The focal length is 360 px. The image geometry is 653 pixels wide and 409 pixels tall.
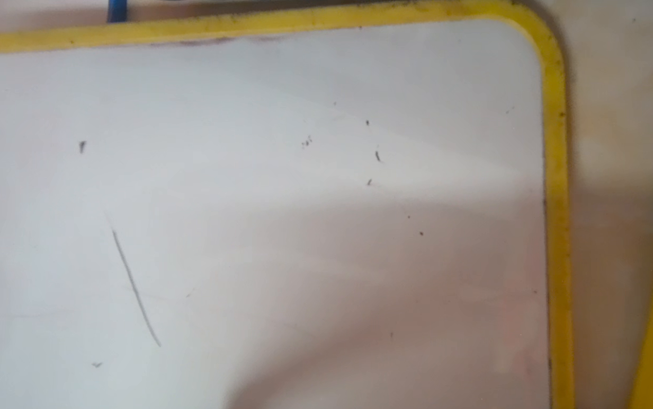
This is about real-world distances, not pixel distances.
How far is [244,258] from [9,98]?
0.081 m

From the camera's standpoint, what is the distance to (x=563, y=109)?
84mm

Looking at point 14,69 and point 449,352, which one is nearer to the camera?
point 449,352

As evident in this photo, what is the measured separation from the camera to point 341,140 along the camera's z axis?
0.312 feet

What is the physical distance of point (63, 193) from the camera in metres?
0.114

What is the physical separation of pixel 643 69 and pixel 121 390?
0.523 ft

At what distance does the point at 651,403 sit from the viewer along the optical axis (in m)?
0.073

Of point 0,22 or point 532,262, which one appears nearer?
point 532,262

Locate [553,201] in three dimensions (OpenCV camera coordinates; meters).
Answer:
(0.058, -0.001, 0.083)

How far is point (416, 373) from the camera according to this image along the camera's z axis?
9.1 centimetres

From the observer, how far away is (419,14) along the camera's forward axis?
9.2 cm

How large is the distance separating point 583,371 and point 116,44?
0.503 feet

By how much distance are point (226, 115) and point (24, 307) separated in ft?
0.258

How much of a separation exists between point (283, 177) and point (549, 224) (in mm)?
70

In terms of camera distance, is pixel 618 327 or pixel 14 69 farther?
pixel 14 69

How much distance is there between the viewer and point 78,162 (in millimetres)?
114

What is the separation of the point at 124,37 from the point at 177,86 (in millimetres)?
20

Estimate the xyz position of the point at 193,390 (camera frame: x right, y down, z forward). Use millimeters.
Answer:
(-37, 49, 103)

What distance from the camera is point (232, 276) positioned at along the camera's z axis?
10.1cm

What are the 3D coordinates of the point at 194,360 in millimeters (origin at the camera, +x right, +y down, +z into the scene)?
(-36, 41, 103)

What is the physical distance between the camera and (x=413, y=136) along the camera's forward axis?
91 mm
